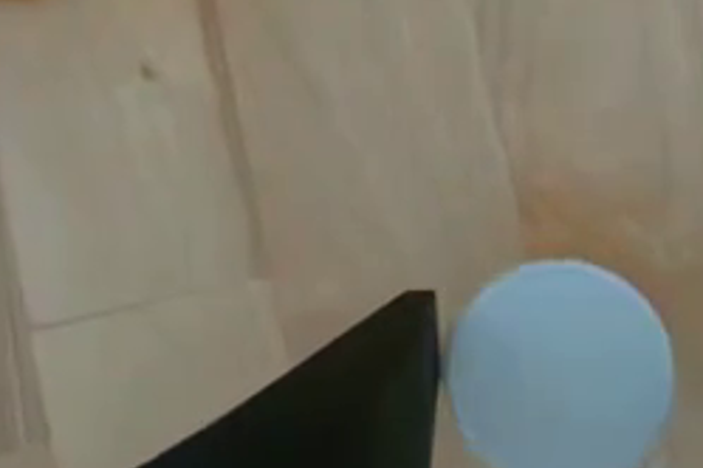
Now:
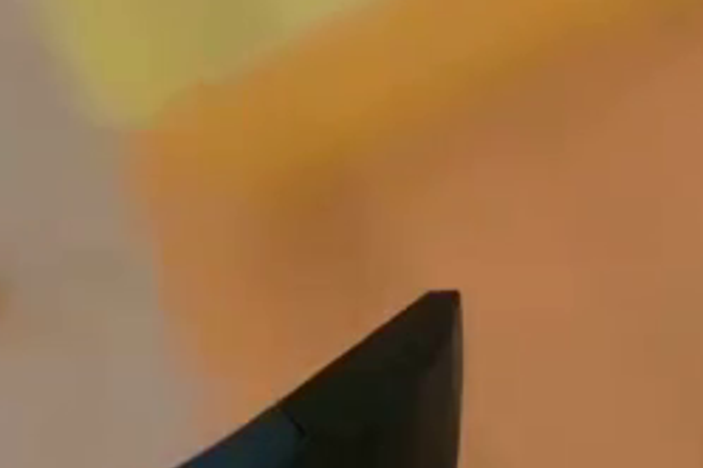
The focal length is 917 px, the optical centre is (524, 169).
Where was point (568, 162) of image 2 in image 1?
out of view
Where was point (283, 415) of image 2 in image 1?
on the gripper
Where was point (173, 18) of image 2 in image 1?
out of view
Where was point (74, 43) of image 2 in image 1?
out of view
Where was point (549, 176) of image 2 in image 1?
out of view
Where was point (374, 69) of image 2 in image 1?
out of view
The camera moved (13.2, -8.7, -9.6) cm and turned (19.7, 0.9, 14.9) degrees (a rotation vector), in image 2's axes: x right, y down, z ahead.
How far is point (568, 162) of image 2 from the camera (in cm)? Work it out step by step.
Match in image 1: out of view, so can't triangulate
Depth ≈ 29.5 cm
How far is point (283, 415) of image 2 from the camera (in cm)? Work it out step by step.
Match in image 1: it moves with the camera, so can't triangulate
Depth ≈ 7.2 cm
